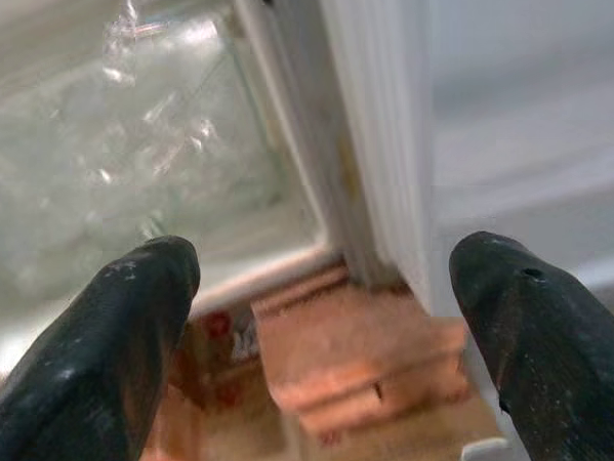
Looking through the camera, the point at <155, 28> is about 32.9 centimeters away.
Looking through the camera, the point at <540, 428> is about 6.7 centimeters away.
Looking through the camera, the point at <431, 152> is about 20.6 centimeters away.
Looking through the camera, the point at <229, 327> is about 68.6 centimeters away.
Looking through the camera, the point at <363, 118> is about 26.8 centimeters away.
